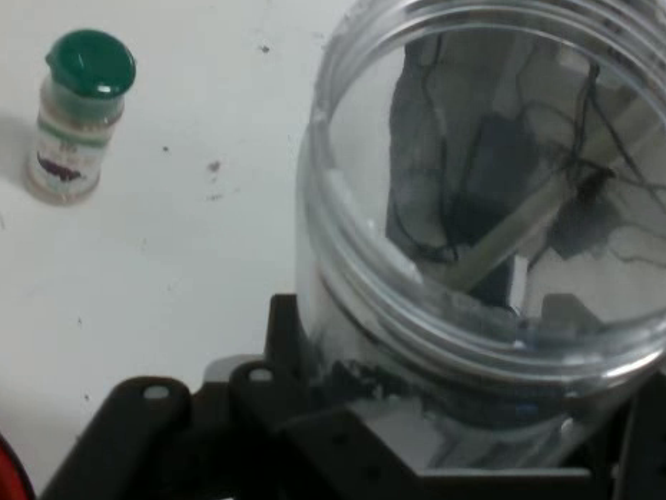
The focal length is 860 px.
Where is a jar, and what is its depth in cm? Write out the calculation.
Position in the image: (93, 69)
Opposite edges: (40, 104), (113, 128)
Size in the image = sqrt((113 - 40)^2 + (128 - 104)^2) = 77 px
Actual size ≈ 3.4 cm
Depth = focal length * actual size / size in the image = 860 * 3.4 / 77 = 38.0 cm
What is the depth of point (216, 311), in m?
0.460
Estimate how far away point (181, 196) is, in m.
0.485
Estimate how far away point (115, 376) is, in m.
0.427
